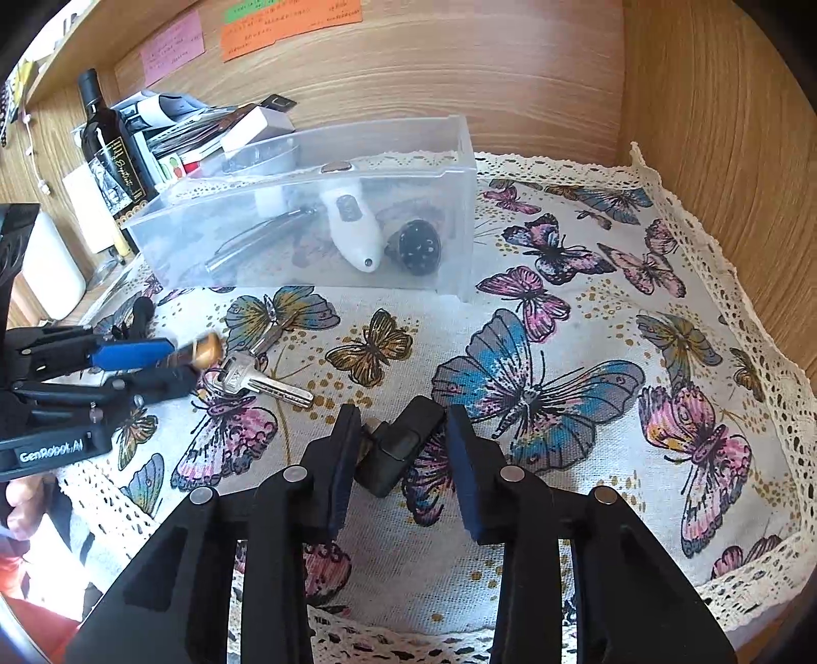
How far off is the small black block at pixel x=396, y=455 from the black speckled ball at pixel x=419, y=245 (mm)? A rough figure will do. 101
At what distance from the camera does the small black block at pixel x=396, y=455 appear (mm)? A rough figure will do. 112
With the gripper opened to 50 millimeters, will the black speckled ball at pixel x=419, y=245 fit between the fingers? yes
